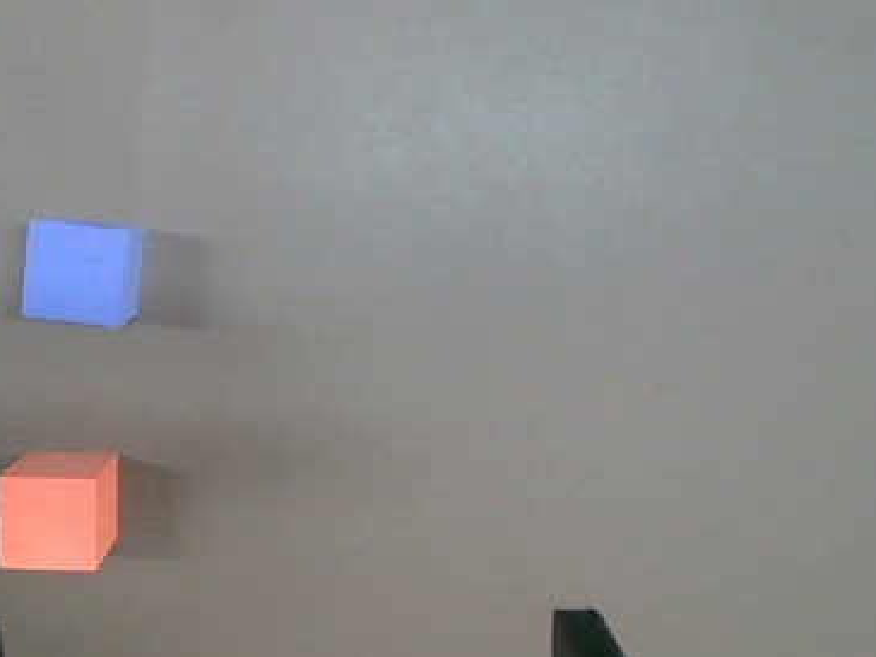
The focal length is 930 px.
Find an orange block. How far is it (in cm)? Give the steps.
Location: (58, 501)
Opposite edges: (57, 453), (57, 569)
Apparent size = 569 - 453 = 116 px
Physical size ≈ 7.4 cm
Depth = focal length × physical size / apparent size = 930 × 7.4 / 116 = 59.3 cm
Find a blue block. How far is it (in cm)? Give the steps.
Location: (80, 263)
Opposite edges: (78, 321), (86, 225)
Apparent size = √((86 - 78)² + (321 - 225)²) = 96 px
Physical size ≈ 5.8 cm
Depth = focal length × physical size / apparent size = 930 × 5.8 / 96 = 56.2 cm
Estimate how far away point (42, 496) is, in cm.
58.1
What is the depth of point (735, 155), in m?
0.617
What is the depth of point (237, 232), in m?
0.620
